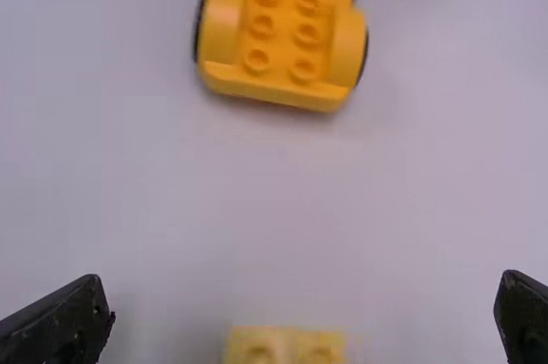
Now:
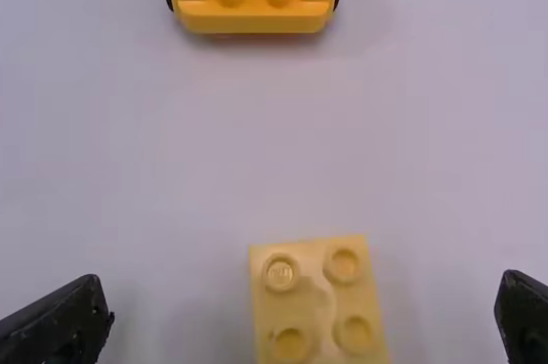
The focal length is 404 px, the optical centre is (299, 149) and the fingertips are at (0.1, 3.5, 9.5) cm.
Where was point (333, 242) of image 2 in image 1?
[312, 342]
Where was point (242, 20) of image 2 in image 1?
[263, 90]
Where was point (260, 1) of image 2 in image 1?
[284, 75]
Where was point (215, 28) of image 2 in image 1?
[236, 92]
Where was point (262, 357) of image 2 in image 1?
out of view
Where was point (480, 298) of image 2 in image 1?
out of view
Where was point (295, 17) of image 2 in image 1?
[314, 97]
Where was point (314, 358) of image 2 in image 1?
out of view
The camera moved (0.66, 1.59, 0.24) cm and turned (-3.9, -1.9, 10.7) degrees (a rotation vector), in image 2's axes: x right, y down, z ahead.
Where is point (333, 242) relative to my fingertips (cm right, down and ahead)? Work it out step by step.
Match in image 1: (312, 342)
Lens distortion: small
Corrected for the turn = (312, 342) rotated by (3.9, 1.9, -10.7) degrees = (357, 303)
Shift in y = 303 - 242 = 61 px
Pixels from centre = 303 - 149 = 154 px
Depth = (focal length * move down - pixels from centre * move ahead) / shift = (404 * 1.59 - 154 * 0.24) / 61 = (642.36 - 36.96) / 61 = 605.4 / 61 = 9.9 cm
Right of the camera = (x - centre x) * depth / focal length = (333 - 299) * 9.9 / 404 = 0.8 cm
Down from the camera = (y - centre y) * depth / focal length = (242 - 149) * 9.9 / 404 = 2.3 cm
From the fingertips = (right, down, depth) - fingertips = (0.8, 2.3, 9.9) - (0.1, 3.5, 9.5) = (0.7, -1.2, 0.4) cm
Between the fingers? maybe
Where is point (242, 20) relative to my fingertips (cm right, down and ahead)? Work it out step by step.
Match in image 1: (263, 90)
Lens distortion: small
Corrected for the turn = (263, 90) rotated by (3.9, 1.9, -10.7) degrees = (263, 69)
Shift in y = 69 - 20 = 49 px
Pixels from centre = 69 - 149 = -80 px
Depth = (focal length * move down - pixels from centre * move ahead) / shift = (404 * 1.59 - (-80) * 0.24) / 49 = (642.36 - (-19.2)) / 49 = 661.56 / 49 = 13.5 cm
Right of the camera = (x - centre x) * depth / focal length = (242 - 299) * 13.5 / 404 = -1.9 cm
Down from the camera = (y - centre y) * depth / focal length = (20 - 149) * 13.5 / 404 = -4.3 cm
From the fingertips = (right, down, depth) - fingertips = (-1.9, -4.3, 13.5) - (0.1, 3.5, 9.5) = (-2.0, -7.8, 4.0) cm
Between the fingers? no
